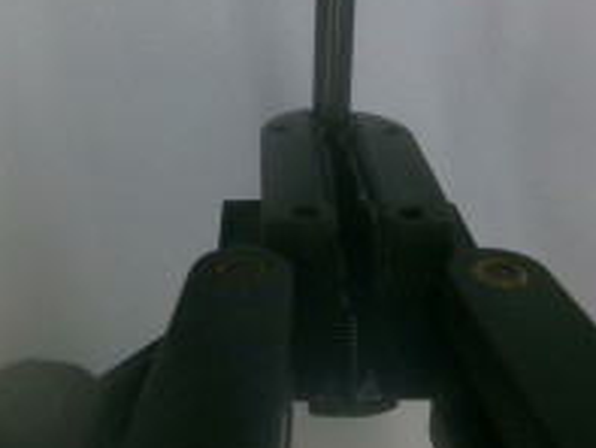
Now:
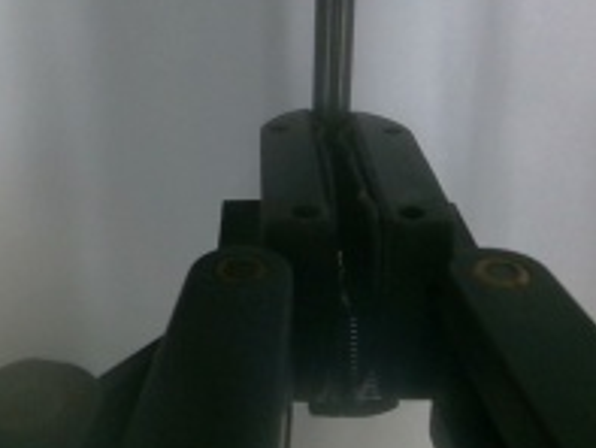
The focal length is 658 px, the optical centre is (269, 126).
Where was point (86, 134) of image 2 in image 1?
out of view
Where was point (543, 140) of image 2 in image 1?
[382, 47]
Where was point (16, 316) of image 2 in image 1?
out of view
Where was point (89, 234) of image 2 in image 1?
out of view
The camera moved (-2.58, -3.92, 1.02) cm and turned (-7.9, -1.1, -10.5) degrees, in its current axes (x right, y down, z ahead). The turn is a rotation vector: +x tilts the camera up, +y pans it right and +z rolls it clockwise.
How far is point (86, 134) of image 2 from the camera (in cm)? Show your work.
In image 1: out of view, so can't triangulate
Depth: about 16.1 cm
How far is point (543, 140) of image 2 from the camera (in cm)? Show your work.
In image 1: (382, 47)
Lens distortion: small
Without the rotation = (382, 47) rotated by (7.9, 1.1, 10.5) degrees = (419, -23)
Parallax in y = -23 - 140 = -163 px
Pixels from centre = -23 - 126 = -149 px
Depth = (focal length * move down - pixels from centre * move ahead) / parallax = (658 * (-3.92) - (-149) * 1.02) / (-163) = (-2579.36 - (-151.98)) / (-163) = -2427.38 / (-163) = 14.9 cm
